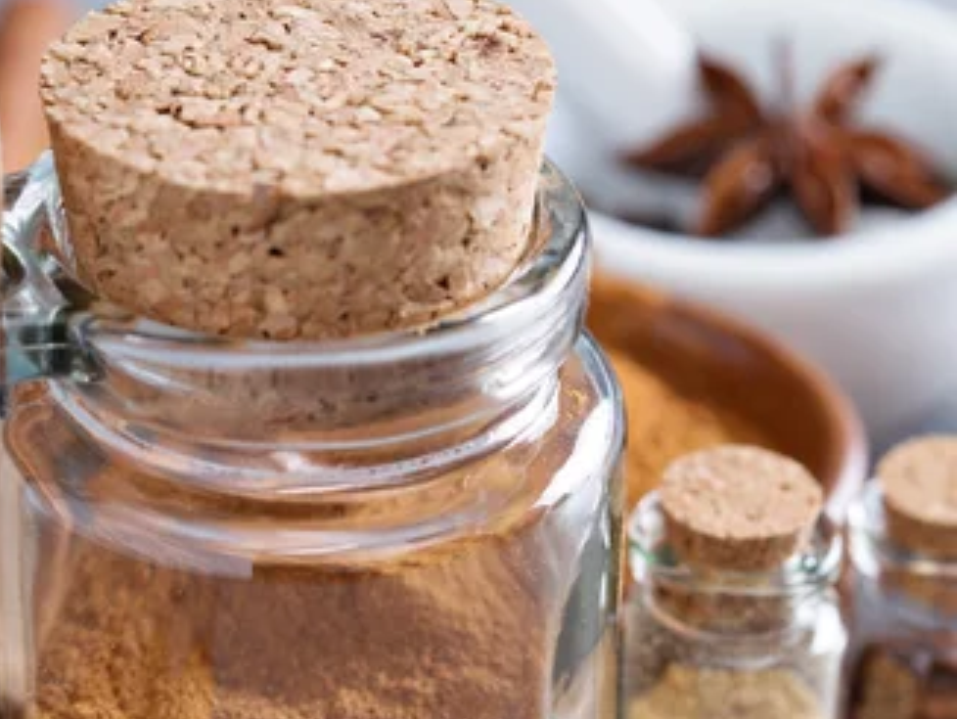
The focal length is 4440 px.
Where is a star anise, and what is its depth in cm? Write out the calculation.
Location: (791, 154)
Opposite edges: (623, 154), (937, 168)
Size in pixels = sqrt((937 - 623)^2 + (168 - 154)^2) = 314 px
Physical size: about 4.3 cm
Depth = focal length * physical size / size in pixels = 4440 * 4.3 / 314 = 60.8 cm
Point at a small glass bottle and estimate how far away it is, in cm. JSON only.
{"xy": [726, 705], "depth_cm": 48.5}
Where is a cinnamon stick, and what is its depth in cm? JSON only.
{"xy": [22, 66], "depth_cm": 62.3}
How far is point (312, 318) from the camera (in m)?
0.425
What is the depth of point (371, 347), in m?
0.424
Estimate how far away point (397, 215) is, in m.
0.419
